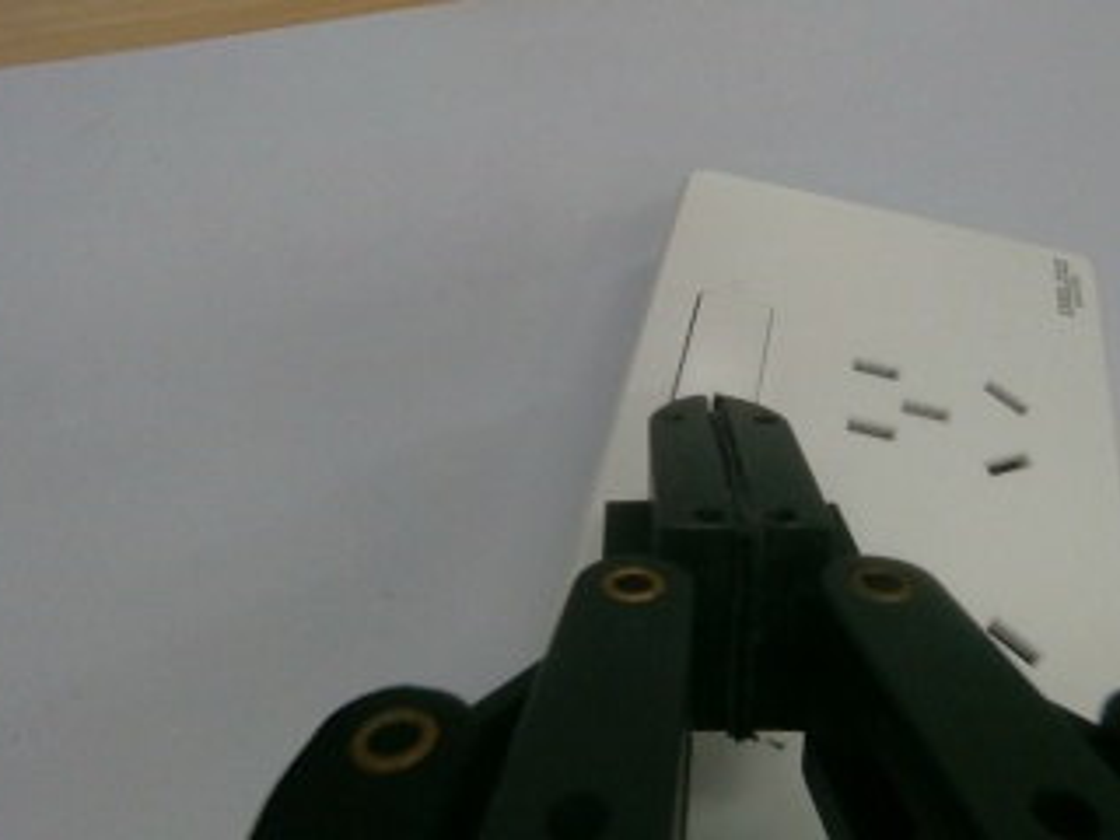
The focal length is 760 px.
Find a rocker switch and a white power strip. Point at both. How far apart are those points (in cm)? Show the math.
Rocker switch: pixel (729, 344), depth ≈ 13.3 cm
White power strip: pixel (869, 456), depth ≈ 12.5 cm
Offset in the image plane ≈ 2.9 cm
Depth offset = 13.3 − 12.5 = 0.8 cm
Straight-line distance = √(offset in the image plane² + depth offset²) = √(2.9² + 0.8²) = 3.0 cm
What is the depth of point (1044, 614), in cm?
11.3
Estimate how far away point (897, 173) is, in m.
0.200
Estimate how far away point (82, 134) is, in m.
0.185
